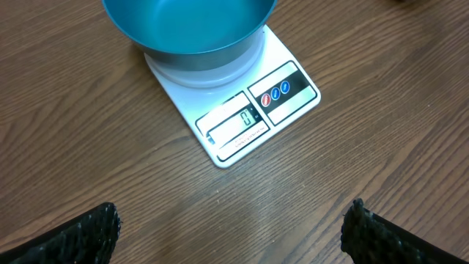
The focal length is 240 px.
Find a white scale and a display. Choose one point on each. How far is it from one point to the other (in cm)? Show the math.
White scale: pixel (239, 100), depth ≈ 27.3 cm
Display: pixel (242, 121), depth ≈ 27.0 cm
Difference across the image ≈ 2.5 cm
Depth difference = 27.3 - 27.0 = 0.3 cm
Distance = √(difference across the image² + depth difference²) = √(2.5² + 0.3²) = 2.5 cm
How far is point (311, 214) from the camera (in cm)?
26.2
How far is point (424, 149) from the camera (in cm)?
28.4
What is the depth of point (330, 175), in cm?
27.4
